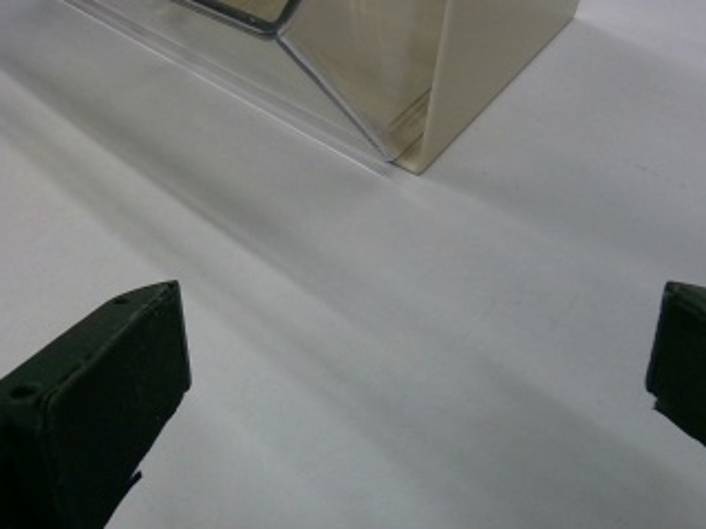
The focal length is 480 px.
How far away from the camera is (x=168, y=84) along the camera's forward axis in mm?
223

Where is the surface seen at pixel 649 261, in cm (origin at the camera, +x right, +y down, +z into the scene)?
(9.3, -0.1, 14.6)

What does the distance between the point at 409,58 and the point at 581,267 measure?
8.5 cm

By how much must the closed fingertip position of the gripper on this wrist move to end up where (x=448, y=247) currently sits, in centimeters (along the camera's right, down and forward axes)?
(1.8, -1.2, 4.5)

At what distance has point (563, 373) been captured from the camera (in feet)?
0.427

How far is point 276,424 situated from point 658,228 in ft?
0.443

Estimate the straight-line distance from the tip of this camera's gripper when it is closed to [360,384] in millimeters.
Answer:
37

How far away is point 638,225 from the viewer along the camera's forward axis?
15.4 centimetres

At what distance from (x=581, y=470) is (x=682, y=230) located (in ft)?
0.289

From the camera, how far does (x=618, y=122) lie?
0.181 metres

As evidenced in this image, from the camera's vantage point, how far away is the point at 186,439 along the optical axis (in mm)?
132

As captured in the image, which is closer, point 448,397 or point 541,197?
point 448,397

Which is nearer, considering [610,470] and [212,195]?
[610,470]

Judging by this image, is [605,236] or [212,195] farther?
[212,195]

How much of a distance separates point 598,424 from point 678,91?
0.480 feet

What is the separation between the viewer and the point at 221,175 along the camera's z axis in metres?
0.186

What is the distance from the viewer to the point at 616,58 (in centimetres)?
20.2

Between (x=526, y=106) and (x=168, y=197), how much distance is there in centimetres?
14.5

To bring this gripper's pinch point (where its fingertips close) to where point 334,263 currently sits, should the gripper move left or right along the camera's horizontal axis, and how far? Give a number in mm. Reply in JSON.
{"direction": "left", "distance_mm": 19}

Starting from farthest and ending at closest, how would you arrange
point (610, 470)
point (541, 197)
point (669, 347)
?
point (541, 197) → point (610, 470) → point (669, 347)

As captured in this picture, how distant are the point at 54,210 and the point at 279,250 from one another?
92 mm

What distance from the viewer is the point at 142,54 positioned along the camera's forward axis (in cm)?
23.9

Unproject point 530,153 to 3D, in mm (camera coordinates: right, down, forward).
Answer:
(67, -42, 177)

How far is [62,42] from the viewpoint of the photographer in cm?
25.2

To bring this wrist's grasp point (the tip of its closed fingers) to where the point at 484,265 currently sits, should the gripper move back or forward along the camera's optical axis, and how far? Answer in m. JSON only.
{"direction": "forward", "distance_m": 0.040}

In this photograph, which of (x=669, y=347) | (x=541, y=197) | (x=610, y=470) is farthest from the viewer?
(x=541, y=197)

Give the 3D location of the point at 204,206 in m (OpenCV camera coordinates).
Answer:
(-0.055, -0.022, 0.178)
